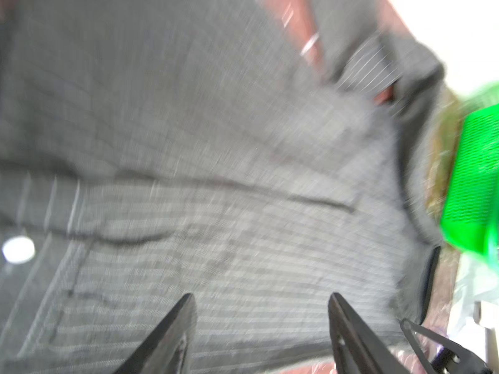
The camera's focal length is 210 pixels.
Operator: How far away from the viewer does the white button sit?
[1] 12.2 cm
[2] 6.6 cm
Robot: 1
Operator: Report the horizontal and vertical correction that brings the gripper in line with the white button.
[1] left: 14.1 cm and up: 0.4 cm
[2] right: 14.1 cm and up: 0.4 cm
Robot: 1
